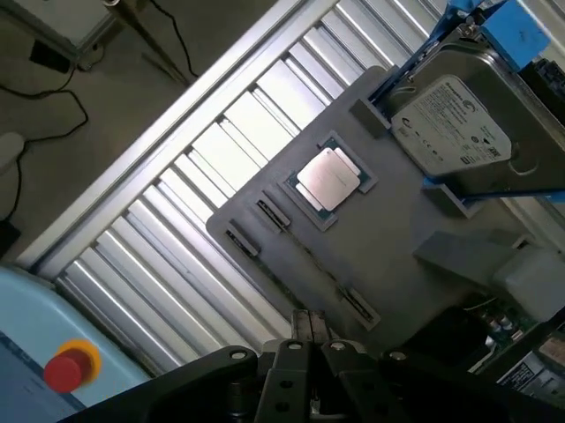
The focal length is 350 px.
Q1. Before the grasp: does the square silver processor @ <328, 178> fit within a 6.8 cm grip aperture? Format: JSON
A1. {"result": true}

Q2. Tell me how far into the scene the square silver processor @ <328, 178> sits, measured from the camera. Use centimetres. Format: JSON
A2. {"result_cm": 28.7}

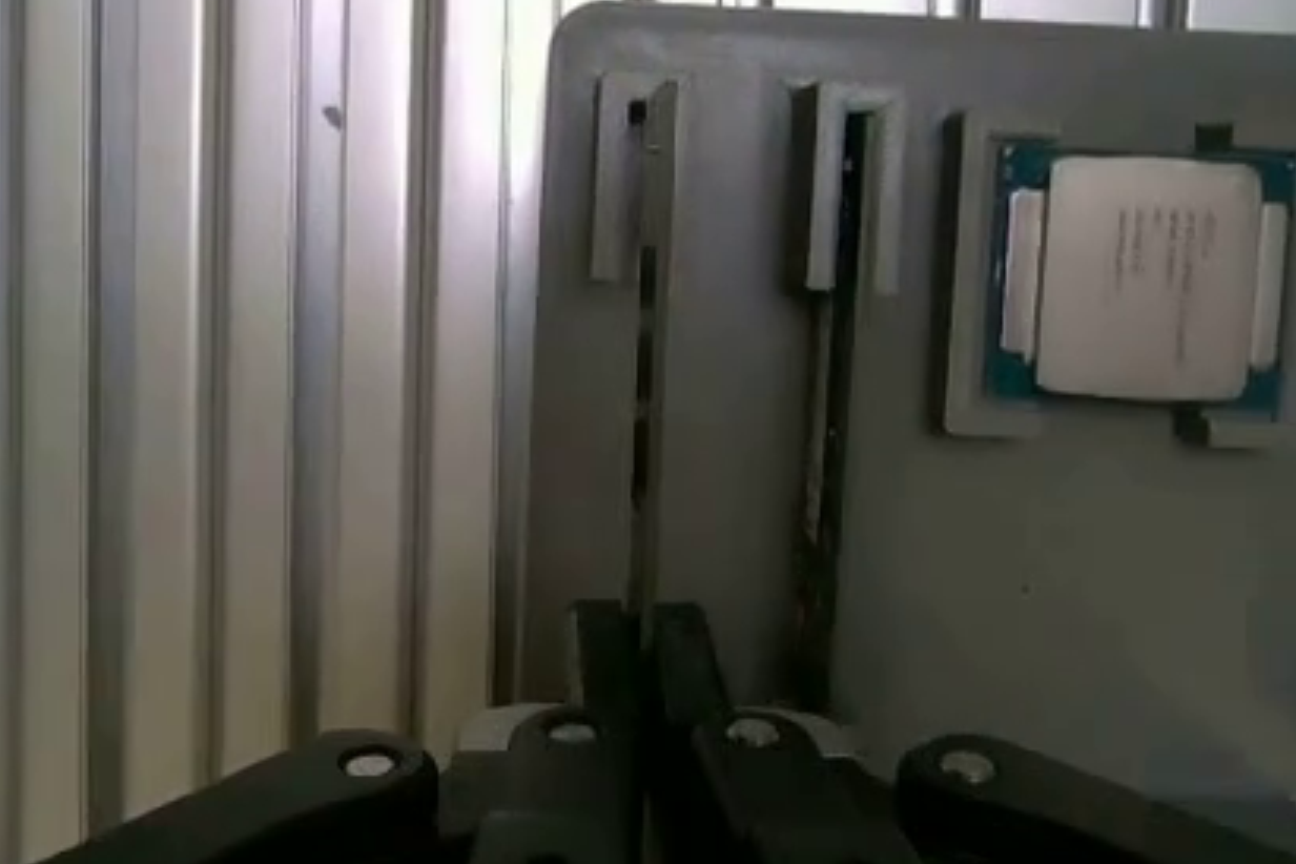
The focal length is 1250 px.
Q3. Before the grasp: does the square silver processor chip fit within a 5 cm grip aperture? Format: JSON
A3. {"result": true}

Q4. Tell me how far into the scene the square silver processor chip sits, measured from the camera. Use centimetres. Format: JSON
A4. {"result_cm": 21.5}

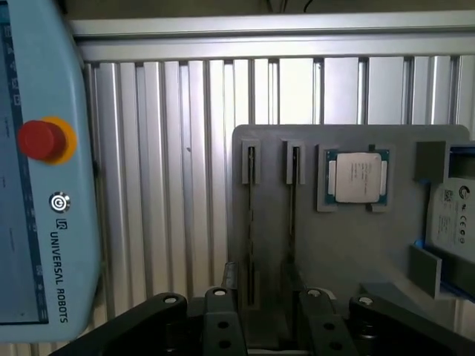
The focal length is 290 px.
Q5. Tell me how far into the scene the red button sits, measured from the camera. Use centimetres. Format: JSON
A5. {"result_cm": 20.8}

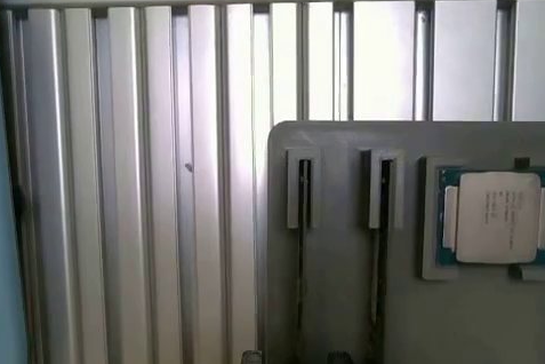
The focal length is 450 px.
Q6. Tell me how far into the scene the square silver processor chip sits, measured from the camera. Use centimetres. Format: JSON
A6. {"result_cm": 20.5}

